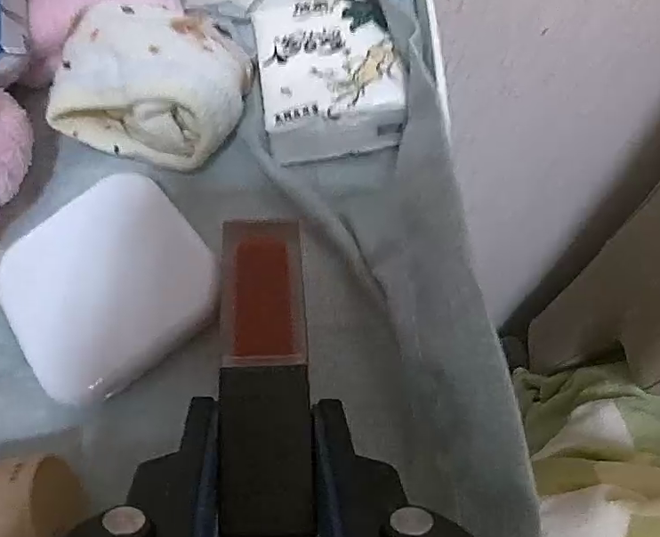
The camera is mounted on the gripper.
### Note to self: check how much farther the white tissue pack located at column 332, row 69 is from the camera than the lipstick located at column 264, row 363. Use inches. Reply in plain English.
Something like 2.0 inches.

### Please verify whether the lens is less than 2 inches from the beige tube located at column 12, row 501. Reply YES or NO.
NO

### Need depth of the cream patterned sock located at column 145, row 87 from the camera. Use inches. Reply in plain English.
Somewhere near 6.4 inches.

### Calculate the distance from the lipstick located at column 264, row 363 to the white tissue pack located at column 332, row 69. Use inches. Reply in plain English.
Just about 4.0 inches.

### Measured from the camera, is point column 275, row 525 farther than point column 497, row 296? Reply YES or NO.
NO

